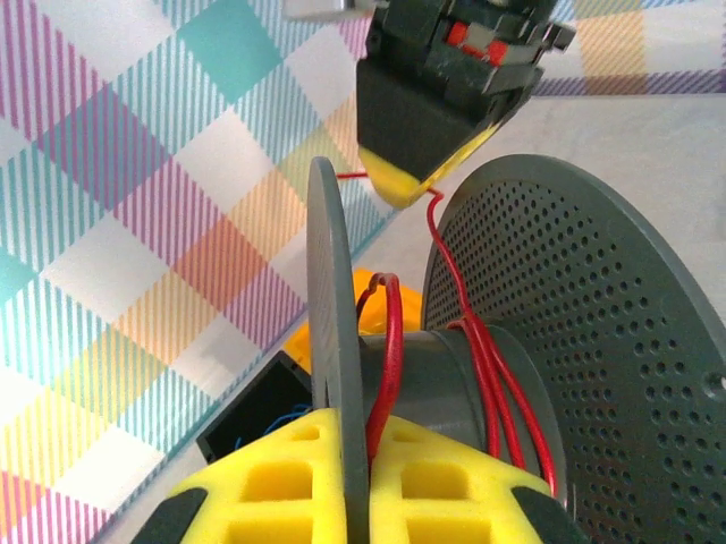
Between the surface at [286, 473] and the spool at [590, 340], the distance is 3.1 inches.
distance from the surface at [551, 62] to the surface at [642, 523] is roughly 30.2 inches
Comparing how far the surface at [407, 236] and the spool at [590, 340] are from the camera, the farther is the surface at [407, 236].
Looking through the camera, the surface at [51, 169] is about 16.3 inches away.
Straight-line distance, the surface at [100, 149] to the surface at [407, 236]: 14.7 inches.
Checking the surface at [382, 75] against the surface at [286, 473], the farther from the camera turns out to be the surface at [382, 75].
How much farther the surface at [100, 149] is than the surface at [642, 523] from the camera: 13.5 inches.
Taking depth into account, the surface at [51, 169] and the surface at [382, 75] are 15.2 inches apart.
